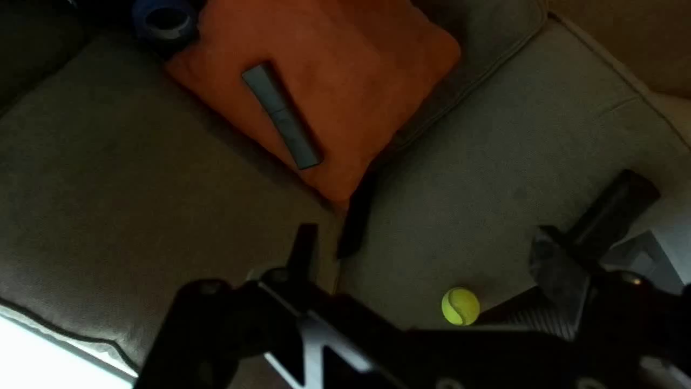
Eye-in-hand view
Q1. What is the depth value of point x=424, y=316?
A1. 726 millimeters

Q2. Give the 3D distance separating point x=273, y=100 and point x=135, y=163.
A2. 243 millimeters

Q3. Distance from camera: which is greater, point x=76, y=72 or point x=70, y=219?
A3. Point x=76, y=72

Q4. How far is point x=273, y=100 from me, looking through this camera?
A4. 641 millimeters

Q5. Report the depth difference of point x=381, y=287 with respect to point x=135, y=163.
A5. 130 millimeters

